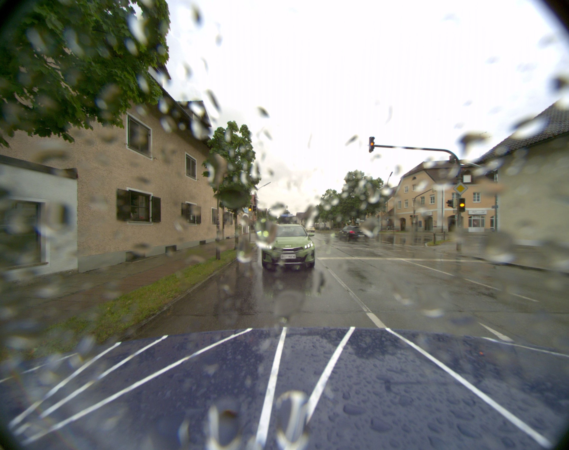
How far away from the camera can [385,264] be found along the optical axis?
26.5ft

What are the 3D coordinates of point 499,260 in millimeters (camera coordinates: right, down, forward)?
(9483, 1454, 8868)

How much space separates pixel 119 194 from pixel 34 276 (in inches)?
129

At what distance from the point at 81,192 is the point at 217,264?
4.64 meters

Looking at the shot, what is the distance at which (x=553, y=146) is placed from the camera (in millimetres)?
11236

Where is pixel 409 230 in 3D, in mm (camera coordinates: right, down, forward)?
(25051, 714, 40451)

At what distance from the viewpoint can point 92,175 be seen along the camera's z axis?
6309 millimetres

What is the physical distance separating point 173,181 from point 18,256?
6.18 meters

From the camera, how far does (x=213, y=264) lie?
7802 mm

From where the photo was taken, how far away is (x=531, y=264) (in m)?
7.91

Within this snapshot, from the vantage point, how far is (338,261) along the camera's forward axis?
862 centimetres

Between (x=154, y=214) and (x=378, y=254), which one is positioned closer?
(x=154, y=214)

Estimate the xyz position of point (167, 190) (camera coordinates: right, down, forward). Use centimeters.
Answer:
(-593, -184, 1006)

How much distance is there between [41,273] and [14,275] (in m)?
0.54

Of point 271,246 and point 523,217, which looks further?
point 523,217

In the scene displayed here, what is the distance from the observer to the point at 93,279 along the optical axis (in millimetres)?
5924

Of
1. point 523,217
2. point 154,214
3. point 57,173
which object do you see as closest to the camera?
point 57,173

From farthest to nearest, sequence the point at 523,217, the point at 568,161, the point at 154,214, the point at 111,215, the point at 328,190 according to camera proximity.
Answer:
the point at 328,190
the point at 523,217
the point at 568,161
the point at 154,214
the point at 111,215

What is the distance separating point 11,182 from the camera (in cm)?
452

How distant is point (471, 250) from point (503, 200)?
550 centimetres

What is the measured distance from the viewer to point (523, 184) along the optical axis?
41.7 ft

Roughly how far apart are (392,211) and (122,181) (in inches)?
2059

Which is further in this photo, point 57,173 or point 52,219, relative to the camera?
point 57,173
